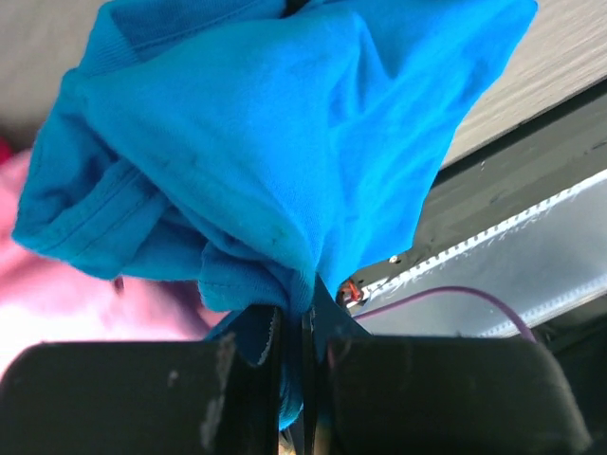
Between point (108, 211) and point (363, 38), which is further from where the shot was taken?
Point (363, 38).
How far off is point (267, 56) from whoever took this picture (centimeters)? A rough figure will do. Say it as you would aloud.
Eleven centimetres.
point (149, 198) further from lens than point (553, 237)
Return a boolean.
False
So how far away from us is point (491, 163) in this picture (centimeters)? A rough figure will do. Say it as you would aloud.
Thirty centimetres.
